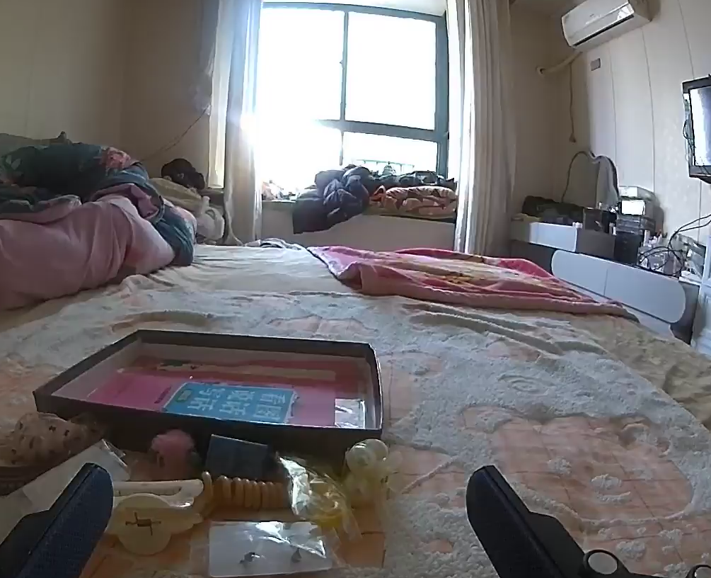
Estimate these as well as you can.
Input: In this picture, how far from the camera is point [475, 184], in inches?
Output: 115.3 inches
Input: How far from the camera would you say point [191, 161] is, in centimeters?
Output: 283.3 centimeters
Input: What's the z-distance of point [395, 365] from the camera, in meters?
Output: 0.567 meters
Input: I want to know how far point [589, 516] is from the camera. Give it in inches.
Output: 10.2 inches
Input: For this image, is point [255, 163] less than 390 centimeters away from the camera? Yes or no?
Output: Yes
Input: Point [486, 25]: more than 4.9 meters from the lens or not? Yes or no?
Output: No
